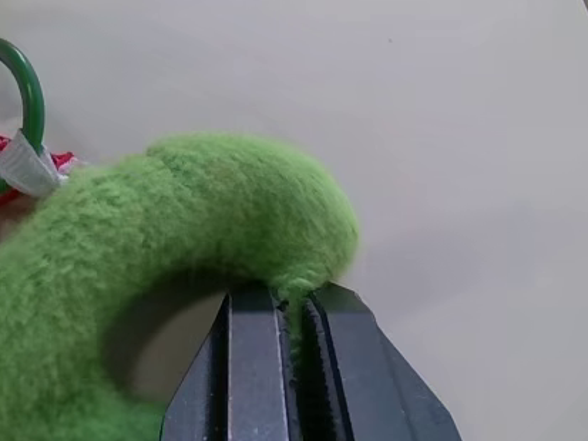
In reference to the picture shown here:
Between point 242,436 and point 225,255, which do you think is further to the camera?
point 225,255

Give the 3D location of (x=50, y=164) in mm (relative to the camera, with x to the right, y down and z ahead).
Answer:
(-37, -9, 82)

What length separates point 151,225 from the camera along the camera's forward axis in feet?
0.270

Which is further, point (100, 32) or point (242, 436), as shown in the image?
point (100, 32)

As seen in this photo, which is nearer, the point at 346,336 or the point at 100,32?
the point at 346,336

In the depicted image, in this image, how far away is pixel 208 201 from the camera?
88mm

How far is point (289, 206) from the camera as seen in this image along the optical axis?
0.313 feet

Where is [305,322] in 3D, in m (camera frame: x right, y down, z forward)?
(0.002, 0.016, 0.086)

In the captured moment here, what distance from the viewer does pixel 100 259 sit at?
0.077 metres

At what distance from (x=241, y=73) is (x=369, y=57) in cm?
4.0

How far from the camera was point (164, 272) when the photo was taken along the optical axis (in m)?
0.088

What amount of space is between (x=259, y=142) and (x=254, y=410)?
0.175 feet

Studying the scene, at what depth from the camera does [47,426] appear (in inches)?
2.75

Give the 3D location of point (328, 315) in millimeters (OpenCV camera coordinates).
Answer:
(5, 14, 82)

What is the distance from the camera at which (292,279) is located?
9.3 centimetres

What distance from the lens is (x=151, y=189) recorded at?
8.4 centimetres

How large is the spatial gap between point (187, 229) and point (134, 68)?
51 mm

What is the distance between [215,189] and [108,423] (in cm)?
3.9

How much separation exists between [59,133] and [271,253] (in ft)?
0.163

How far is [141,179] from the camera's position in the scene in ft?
0.275

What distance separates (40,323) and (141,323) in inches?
0.94
